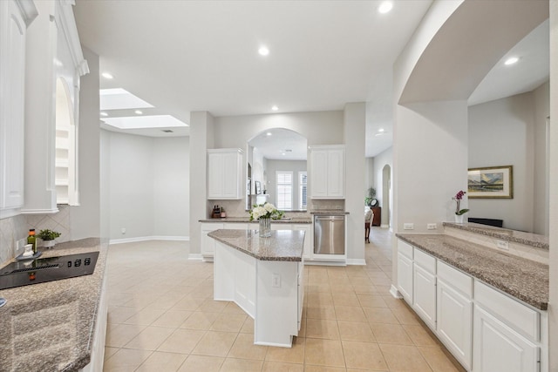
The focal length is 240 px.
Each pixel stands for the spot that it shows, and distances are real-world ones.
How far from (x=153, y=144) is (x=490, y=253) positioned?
7780 millimetres

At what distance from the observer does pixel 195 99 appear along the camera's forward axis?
4.60 m

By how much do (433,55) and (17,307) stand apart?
369cm

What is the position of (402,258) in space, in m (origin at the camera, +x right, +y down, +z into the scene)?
(1.56, 0.91, 3.01)

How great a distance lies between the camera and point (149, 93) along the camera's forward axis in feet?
14.1

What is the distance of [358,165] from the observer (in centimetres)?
470

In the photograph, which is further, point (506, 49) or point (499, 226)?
point (499, 226)

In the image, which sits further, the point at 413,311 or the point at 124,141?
the point at 124,141

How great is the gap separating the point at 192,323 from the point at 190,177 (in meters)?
3.26

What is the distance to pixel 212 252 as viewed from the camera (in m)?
4.85

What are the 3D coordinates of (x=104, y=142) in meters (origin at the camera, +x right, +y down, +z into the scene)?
(-4.63, -1.16, 6.30)

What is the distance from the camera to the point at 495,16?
6.47 ft

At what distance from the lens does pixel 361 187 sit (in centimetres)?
465

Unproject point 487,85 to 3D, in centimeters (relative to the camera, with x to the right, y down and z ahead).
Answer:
(357, -172, 407)

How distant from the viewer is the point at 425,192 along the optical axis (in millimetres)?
3094

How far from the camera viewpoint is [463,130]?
309 centimetres

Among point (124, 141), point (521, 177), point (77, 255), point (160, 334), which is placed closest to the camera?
point (77, 255)

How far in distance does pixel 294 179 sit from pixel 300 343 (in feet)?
32.9

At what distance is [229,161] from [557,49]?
4.69 m

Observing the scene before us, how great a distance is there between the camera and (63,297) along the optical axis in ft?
4.04

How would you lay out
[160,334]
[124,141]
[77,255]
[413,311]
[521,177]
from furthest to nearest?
[124,141] → [521,177] → [413,311] → [160,334] → [77,255]

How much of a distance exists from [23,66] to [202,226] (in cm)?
388

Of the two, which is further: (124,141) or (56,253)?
(124,141)
